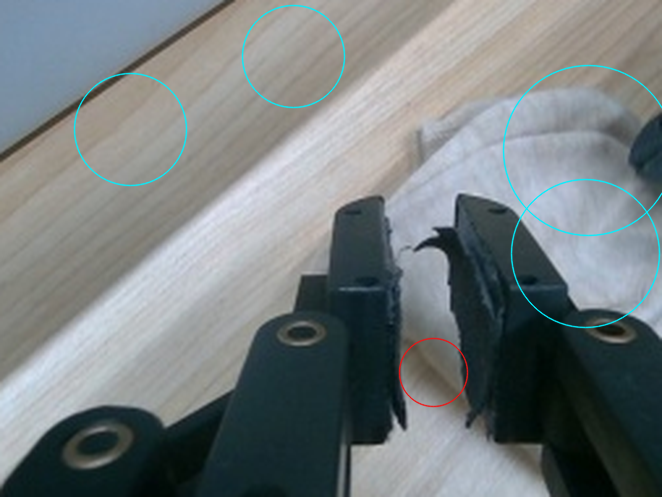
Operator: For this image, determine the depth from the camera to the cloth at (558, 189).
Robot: approximately 14.9 cm
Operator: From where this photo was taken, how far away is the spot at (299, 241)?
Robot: approximately 15.5 cm
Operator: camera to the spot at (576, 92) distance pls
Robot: approximately 16.1 cm
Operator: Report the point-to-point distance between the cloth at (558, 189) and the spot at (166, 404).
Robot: approximately 11.4 cm
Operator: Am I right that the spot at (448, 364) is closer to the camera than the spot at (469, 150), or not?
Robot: yep
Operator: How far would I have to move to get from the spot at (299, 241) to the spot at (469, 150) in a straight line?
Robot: approximately 5.3 cm
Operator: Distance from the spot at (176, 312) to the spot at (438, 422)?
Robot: approximately 7.2 cm
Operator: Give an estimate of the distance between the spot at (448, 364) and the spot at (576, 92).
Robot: approximately 9.0 cm
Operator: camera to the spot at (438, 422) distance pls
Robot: approximately 14.3 cm
